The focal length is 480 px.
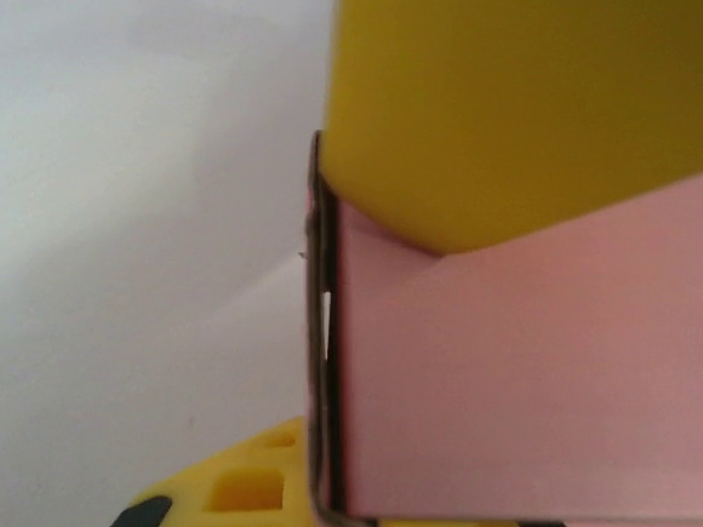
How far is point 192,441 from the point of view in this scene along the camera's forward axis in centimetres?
12.7

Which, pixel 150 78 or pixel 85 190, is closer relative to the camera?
pixel 85 190

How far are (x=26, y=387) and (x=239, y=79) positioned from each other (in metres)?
0.160

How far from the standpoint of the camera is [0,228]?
16.1 cm

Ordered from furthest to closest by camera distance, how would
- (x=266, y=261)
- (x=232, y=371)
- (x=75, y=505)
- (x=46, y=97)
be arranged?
(x=46, y=97) > (x=266, y=261) > (x=232, y=371) > (x=75, y=505)

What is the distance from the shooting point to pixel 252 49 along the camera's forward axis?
0.786 ft

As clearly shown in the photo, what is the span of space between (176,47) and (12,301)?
0.495ft

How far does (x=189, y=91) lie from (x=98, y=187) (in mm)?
67

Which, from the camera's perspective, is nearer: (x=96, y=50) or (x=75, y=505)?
(x=75, y=505)

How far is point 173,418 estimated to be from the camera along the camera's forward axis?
13.0cm

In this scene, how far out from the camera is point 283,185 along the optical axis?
186 mm

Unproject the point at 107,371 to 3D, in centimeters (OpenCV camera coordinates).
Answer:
(-7.2, 3.2, 13.6)

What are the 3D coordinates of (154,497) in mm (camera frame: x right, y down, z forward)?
(-26, 31, 62)

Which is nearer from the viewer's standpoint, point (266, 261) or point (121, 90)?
point (266, 261)

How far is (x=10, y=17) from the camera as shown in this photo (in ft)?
0.780

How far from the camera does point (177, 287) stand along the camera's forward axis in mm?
155

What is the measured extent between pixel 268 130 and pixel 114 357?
0.114 metres

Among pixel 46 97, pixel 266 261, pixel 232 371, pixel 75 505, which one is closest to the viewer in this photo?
pixel 75 505

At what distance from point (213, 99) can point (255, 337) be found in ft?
0.400

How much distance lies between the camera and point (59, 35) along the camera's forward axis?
23.2 centimetres

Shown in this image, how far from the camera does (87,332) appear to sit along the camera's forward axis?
5.60 inches

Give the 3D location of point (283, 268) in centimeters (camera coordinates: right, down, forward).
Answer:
(-2.4, 0.2, 16.3)
